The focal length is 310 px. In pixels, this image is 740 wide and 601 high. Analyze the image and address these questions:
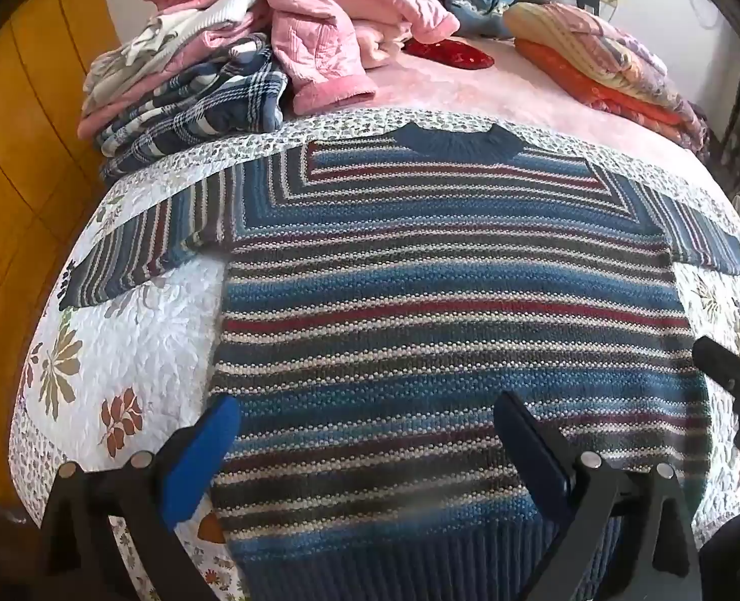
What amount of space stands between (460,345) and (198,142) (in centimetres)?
55.8

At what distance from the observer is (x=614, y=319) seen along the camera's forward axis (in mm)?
231

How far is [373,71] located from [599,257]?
2.081ft

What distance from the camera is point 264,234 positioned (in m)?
0.300

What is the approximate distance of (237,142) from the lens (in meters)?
0.422

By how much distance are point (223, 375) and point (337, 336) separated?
0.100m

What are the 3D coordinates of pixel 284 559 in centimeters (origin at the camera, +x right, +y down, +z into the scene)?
(-5.9, 18.0, 15.2)

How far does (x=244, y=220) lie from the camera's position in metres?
0.306

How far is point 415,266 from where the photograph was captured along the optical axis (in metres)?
0.271

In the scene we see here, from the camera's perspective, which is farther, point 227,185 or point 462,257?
point 227,185

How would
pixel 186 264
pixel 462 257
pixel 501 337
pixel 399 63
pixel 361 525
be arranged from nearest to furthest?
pixel 361 525
pixel 501 337
pixel 462 257
pixel 186 264
pixel 399 63

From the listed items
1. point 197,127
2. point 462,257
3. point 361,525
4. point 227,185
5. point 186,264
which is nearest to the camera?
point 361,525

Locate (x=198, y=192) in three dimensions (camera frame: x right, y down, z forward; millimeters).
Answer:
(-234, -150, 359)

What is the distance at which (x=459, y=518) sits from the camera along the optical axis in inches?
6.44

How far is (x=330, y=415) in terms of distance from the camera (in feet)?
0.686

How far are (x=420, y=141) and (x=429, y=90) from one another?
25.8cm

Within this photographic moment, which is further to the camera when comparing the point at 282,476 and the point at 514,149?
the point at 514,149

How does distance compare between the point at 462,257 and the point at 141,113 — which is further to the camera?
the point at 141,113

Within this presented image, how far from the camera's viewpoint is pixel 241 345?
0.786ft

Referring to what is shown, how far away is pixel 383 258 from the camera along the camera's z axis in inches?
11.01

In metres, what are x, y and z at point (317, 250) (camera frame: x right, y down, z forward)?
(-0.051, -0.048, 0.292)

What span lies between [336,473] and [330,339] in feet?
0.337

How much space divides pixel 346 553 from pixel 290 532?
4.2 centimetres
